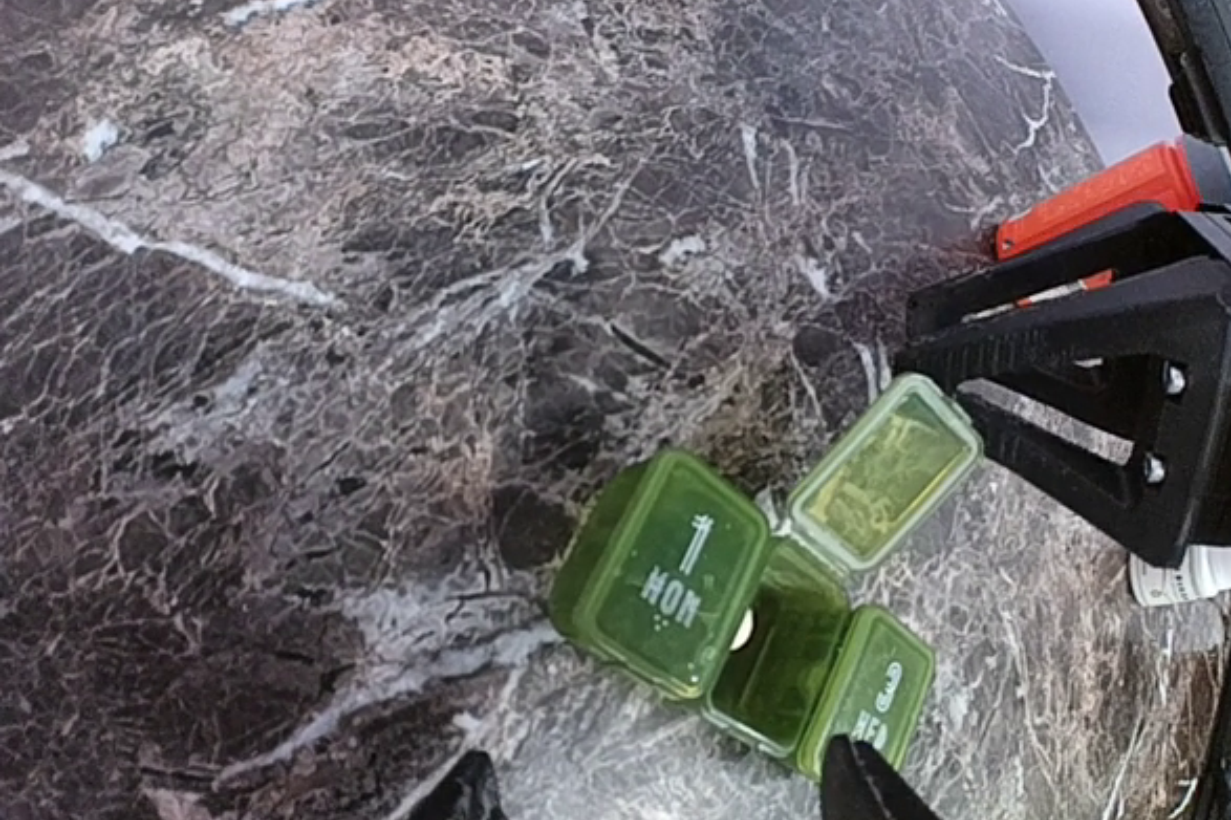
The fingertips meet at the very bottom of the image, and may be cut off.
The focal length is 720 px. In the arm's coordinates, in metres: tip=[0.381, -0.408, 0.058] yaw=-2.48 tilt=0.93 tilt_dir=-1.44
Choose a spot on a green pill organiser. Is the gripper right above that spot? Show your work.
Green pill organiser: at (728, 615)
Spot straight below the gripper: (548, 748)
Error right in the image ≈ 0.024 m
Error up in the image ≈ 0.026 m
Image right, in the arm's axes = (cos(yaw), sin(yaw)) = (cos(-2.48), sin(-2.48)) = (-0.789, -0.614)
Image up, in the arm's axes = (-sin(yaw), cos(yaw)) = (0.614, -0.789)
Move = error right · image right + error up · image up = 0.024 · (-0.789, -0.614) + 0.026 · (0.614, -0.789) = (-0.003, -0.035) m
Target = tip + move = (0.381, -0.408) + (-0.003, -0.035) = (0.378, -0.443) m
Distance to move = √((-0.003)² + (-0.035)²) = 0.035 m
Lined up (within 0.02 m)? 0.035 ≥ 0.02, so no
